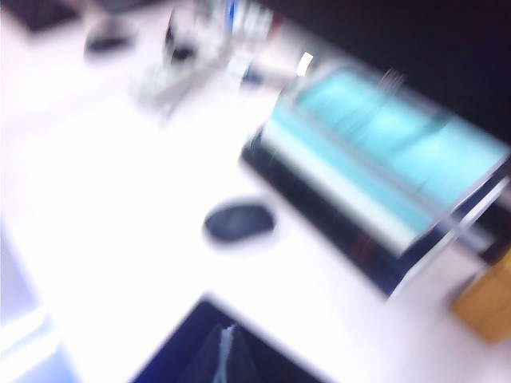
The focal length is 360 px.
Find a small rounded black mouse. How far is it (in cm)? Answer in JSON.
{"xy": [240, 222], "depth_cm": 47.1}
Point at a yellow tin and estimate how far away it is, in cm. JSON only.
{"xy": [486, 299], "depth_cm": 36.4}
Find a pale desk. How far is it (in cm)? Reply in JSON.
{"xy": [104, 200], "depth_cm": 53.1}
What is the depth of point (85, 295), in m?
0.443
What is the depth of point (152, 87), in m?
0.640
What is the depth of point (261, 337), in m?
0.412
